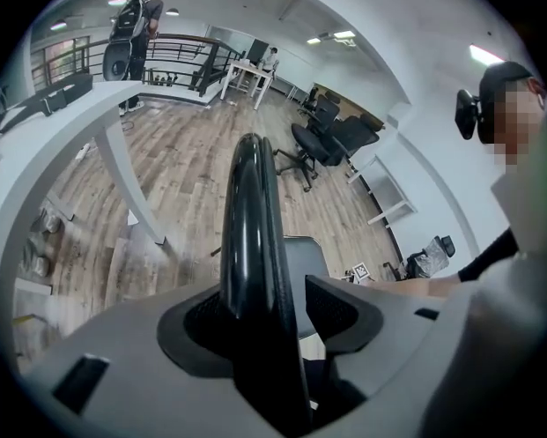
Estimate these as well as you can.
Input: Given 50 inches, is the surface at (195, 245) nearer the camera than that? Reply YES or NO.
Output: YES.
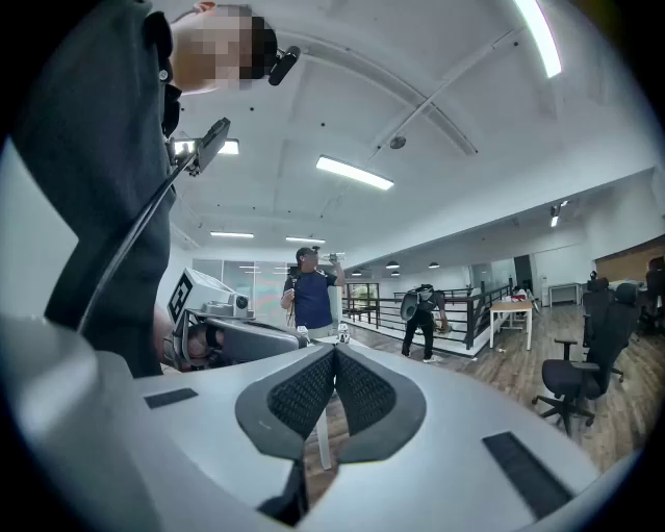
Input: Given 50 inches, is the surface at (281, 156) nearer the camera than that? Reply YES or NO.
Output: NO.
